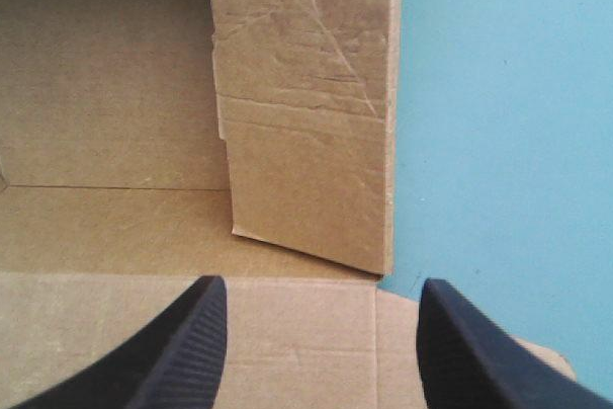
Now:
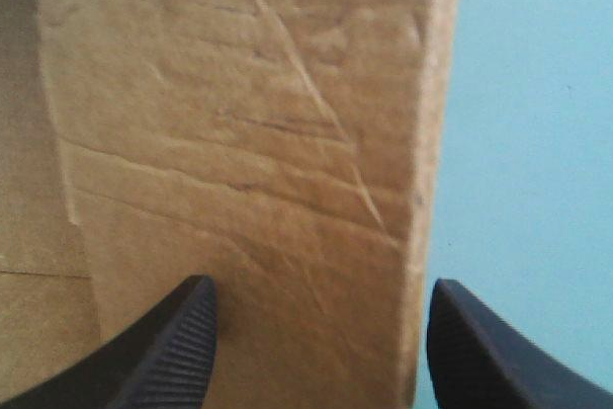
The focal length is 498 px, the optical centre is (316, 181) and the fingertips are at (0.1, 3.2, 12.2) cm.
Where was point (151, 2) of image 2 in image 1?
[274, 29]
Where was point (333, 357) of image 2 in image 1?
[357, 178]
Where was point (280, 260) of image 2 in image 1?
[332, 138]
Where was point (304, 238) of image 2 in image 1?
[343, 126]
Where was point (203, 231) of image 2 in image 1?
[294, 131]
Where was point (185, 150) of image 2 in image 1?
[286, 93]
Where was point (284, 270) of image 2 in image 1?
[334, 143]
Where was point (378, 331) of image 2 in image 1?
[376, 160]
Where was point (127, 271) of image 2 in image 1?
[251, 159]
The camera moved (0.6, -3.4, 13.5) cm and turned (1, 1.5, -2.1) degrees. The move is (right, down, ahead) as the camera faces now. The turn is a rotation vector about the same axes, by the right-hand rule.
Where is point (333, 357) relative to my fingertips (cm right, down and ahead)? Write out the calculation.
Match in image 1: (357, 178)
Lens distortion: small
Corrected for the turn = (357, 178) rotated by (-1, -1.5, 2.1) degrees = (344, 188)
Disparity in y = 188 − 357 = -169 px
Pixels from centre = 188 − 181 = 7 px
Depth = (focal length × move down − pixels from centre × move ahead) ÷ disparity = (498 × (-3.4) − 7 × 13.5) ÷ (-169) = (-1693.2 − 94.5) ÷ (-169) = -1787.7 ÷ (-169) = 10.6 cm
Right of the camera = (x − centre x) × depth ÷ focal length = (333 − 316) × 10.6 ÷ 498 = 0.4 cm
Down from the camera = (y − centre y) × depth ÷ focal length = (357 − 181) × 10.6 ÷ 498 = 3.7 cm
Offset = (right, down, depth) − fingertips = (0.4, 3.7, 10.6) − (0.1, 3.2, 12.2) = (0.3, 0.5, -1.6) cm
Between the fingers? yes
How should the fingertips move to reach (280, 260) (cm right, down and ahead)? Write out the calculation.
Match in image 1: (332, 138)
Lens distortion: small
Corrected for the turn = (332, 138) rotated by (-1, -1.5, 2.1) degrees = (320, 147)
Disparity in y = 147 − 260 = -113 px
Pixels from centre = 147 − 181 = -34 px
Depth = (focal length × move down − pixels from centre × move ahead) ÷ disparity = (498 × (-3.4) − (-34) × 13.5) ÷ (-113) = (-1693.2 − (-459)) ÷ (-113) = -1234.2 ÷ (-113) = 10.9 cm
Right of the camera = (x − centre x) × depth ÷ focal length = (280 − 316) × 10.9 ÷ 498 = -0.8 cm
Down from the camera = (y − centre y) × depth ÷ focal length = (260 − 181) × 10.9 ÷ 498 = 1.7 cm
Offset = (right, down, depth) − fingertips = (-0.8, 1.7, 10.9) − (0.1, 3.2, 12.2) = (-0.9, -1.5, -1.3) cm
Between the fingers? no
